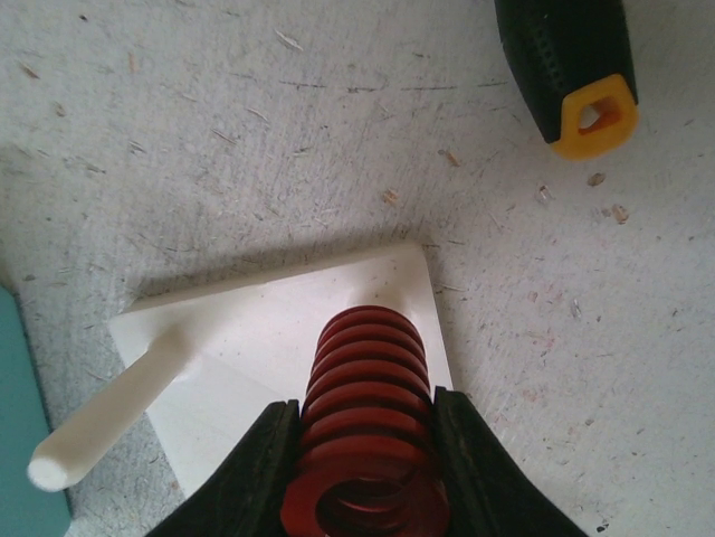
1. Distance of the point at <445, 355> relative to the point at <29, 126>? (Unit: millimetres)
About 172 millimetres apart.
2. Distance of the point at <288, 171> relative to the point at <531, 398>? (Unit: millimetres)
About 127 millimetres apart.
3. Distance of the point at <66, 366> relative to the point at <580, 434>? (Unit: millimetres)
About 217 millimetres apart.
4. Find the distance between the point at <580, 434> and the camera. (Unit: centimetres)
Maybe 17 centimetres.
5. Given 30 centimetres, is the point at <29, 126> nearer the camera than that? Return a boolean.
true
